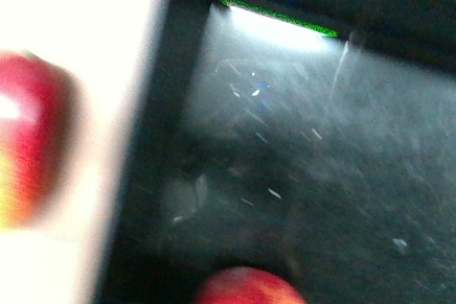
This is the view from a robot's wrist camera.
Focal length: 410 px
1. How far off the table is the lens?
The camera is at 25.2 cm.
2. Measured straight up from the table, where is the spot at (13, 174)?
It's 4.9 cm up.
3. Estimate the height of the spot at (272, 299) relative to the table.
It's 4.6 cm up.
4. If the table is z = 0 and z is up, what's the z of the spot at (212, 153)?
Its height is 0.0 cm.
